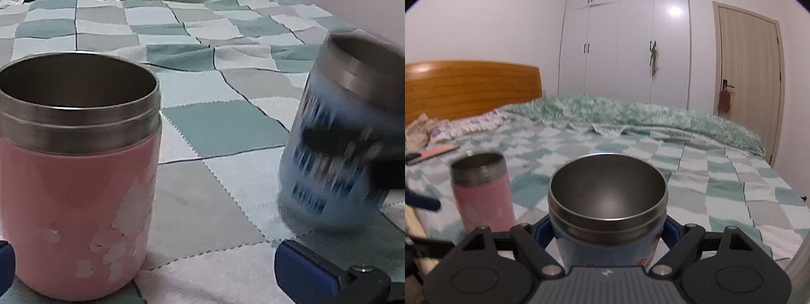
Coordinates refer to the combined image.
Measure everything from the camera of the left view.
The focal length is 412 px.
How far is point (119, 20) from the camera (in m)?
0.75
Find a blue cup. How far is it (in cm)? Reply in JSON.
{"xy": [326, 187], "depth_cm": 21.5}
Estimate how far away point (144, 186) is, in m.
0.18
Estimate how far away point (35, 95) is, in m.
0.20
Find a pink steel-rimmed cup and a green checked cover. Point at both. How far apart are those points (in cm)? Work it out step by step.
Pink steel-rimmed cup: at (73, 184), depth ~ 16.3 cm
Green checked cover: at (93, 24), depth ~ 70.7 cm
Offset across the image ~ 23.9 cm
Depth offset = 70.7 - 16.3 = 54.4 cm
Distance = sqrt(offset across the image**2 + depth offset**2) = sqrt(23.9**2 + 54.4**2) = 59.4 cm
